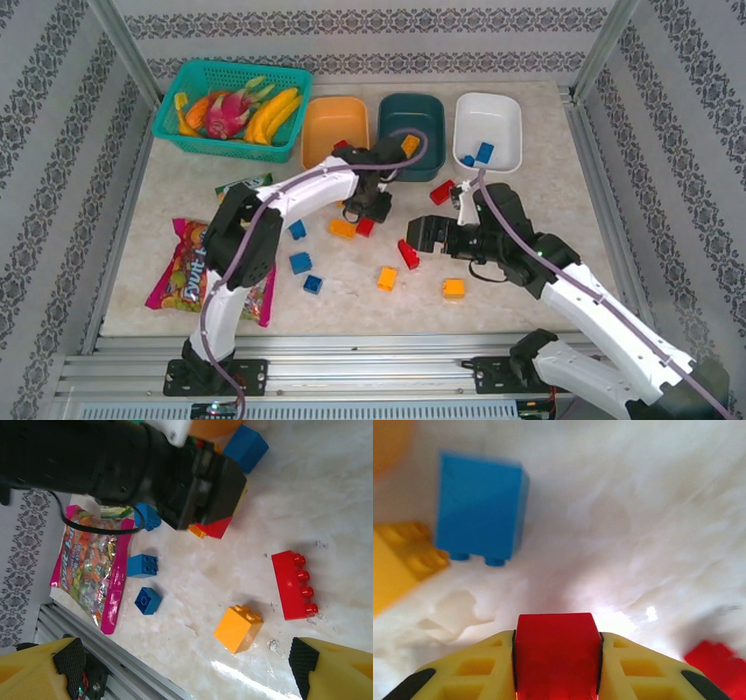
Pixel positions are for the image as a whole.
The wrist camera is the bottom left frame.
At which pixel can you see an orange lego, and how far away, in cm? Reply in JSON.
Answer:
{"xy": [238, 628], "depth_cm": 23.7}

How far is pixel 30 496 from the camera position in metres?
0.643

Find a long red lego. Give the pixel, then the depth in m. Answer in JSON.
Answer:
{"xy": [293, 584], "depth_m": 0.209}

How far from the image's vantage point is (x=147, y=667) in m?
0.362

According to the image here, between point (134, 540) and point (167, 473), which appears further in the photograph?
point (134, 540)

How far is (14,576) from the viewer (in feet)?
2.101

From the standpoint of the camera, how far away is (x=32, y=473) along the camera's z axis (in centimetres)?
12.3

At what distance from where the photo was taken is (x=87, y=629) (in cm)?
51.0

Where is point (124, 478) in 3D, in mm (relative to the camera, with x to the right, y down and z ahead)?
(-41, -55, 150)

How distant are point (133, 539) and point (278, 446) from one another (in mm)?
281

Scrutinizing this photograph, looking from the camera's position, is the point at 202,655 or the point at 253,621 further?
the point at 202,655

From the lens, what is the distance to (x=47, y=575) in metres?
0.702

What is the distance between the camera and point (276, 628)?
0.243 meters

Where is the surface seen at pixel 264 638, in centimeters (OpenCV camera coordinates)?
(8.5, 8.2, 25.0)

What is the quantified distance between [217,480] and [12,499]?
665mm

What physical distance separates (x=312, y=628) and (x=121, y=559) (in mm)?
316

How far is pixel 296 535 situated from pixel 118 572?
298 millimetres

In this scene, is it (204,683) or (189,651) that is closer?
(204,683)

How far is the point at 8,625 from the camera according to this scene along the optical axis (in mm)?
646
